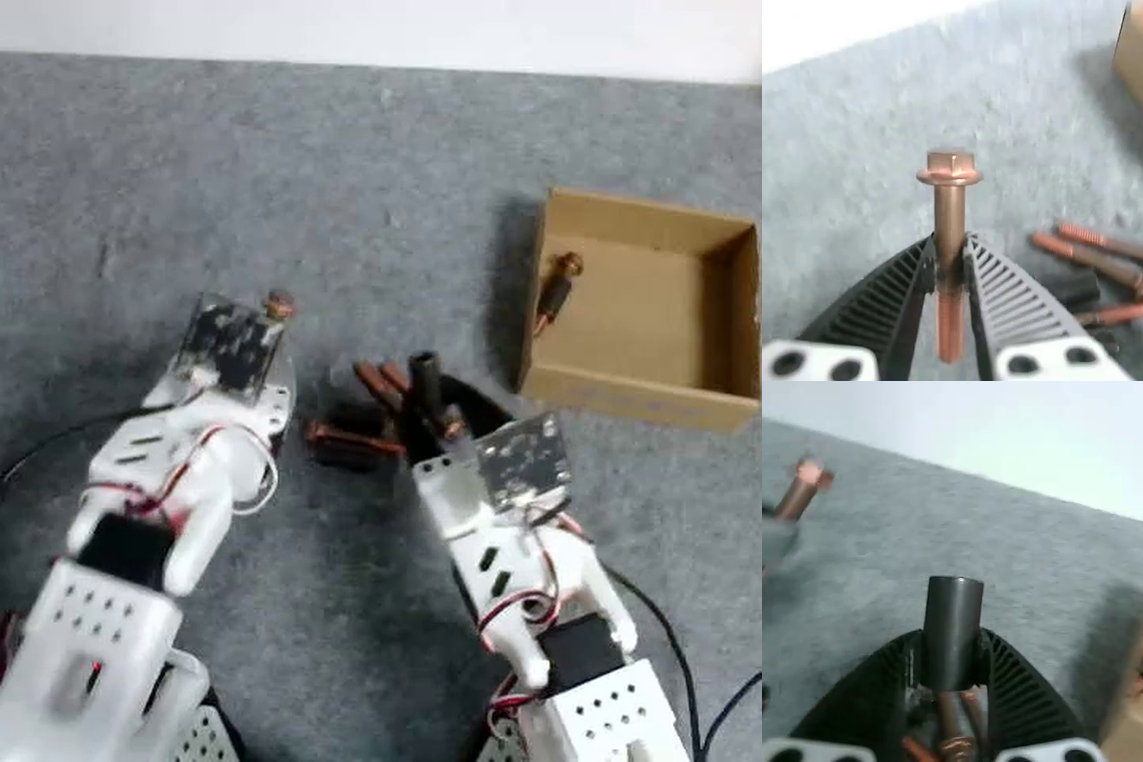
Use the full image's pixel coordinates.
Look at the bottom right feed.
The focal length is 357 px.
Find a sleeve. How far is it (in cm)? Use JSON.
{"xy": [953, 628], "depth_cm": 12.2}
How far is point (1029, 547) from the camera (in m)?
0.349
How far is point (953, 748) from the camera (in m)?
0.180
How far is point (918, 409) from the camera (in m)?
0.448
